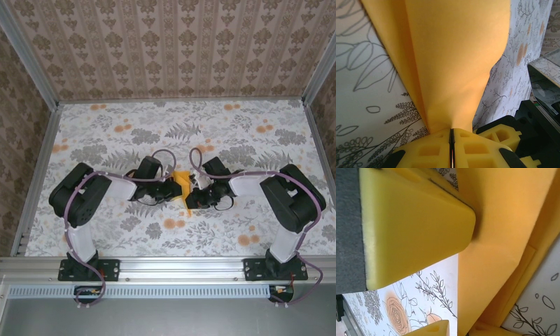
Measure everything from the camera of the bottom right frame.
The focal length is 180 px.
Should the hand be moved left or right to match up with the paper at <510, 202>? right
